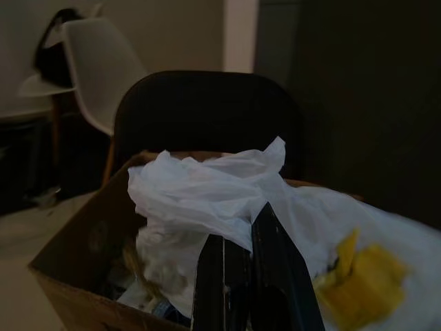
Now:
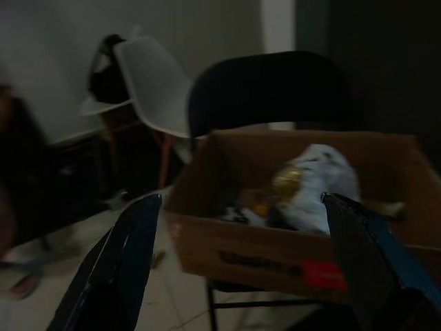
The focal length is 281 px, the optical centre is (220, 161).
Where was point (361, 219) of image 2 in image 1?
on the gripper
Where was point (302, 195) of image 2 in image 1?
hidden
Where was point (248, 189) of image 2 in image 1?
hidden
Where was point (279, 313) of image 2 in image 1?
out of view
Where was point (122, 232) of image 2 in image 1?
on the gripper
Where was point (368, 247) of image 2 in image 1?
on the gripper
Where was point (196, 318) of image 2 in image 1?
out of view
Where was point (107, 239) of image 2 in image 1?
on the gripper
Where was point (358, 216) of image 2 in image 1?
on the gripper
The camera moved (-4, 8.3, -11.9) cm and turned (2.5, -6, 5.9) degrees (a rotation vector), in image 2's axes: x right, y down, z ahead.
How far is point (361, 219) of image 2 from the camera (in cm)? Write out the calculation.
Same point in image 1: it moves with the camera, so can't triangulate
Depth: about 8.2 cm
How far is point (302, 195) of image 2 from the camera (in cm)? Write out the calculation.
Same point in image 1: hidden, so can't triangulate
Depth: about 47.4 cm
